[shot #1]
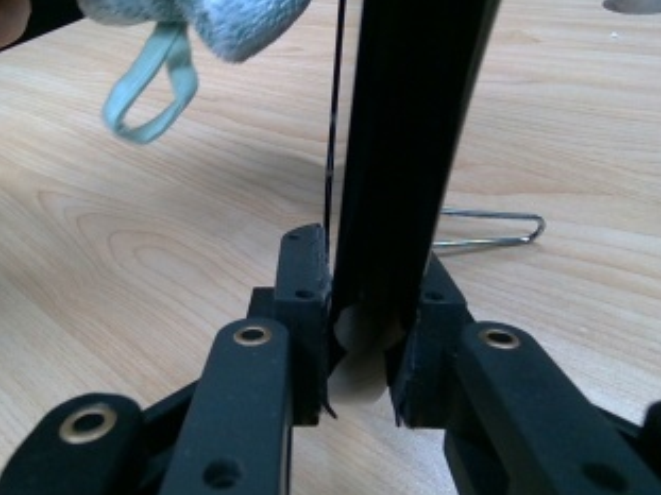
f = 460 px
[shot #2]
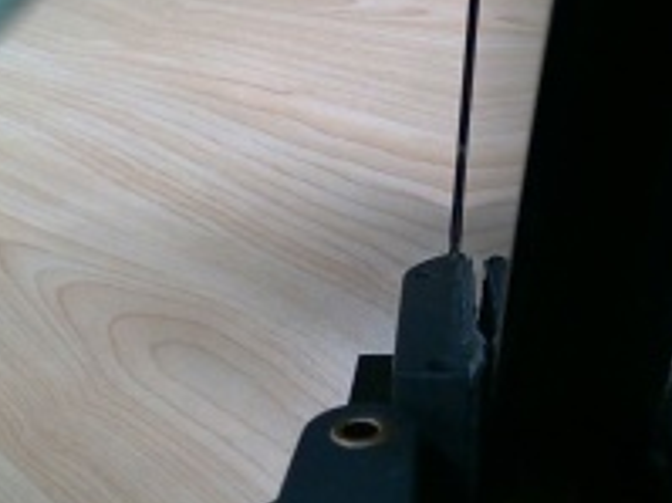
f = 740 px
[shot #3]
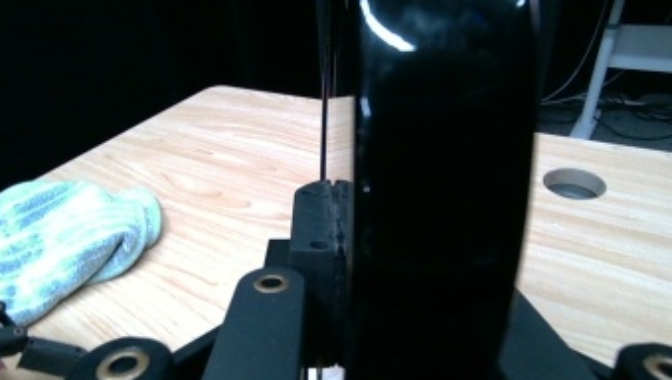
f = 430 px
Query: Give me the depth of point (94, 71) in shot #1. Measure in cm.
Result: 39.8 cm
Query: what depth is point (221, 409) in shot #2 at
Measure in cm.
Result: 19.2 cm
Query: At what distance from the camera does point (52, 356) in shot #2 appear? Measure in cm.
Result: 22.5 cm
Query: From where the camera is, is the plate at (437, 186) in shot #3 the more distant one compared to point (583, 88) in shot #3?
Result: no
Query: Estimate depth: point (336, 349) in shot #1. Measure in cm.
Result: 8.1 cm
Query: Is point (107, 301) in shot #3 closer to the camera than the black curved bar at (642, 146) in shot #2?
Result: no
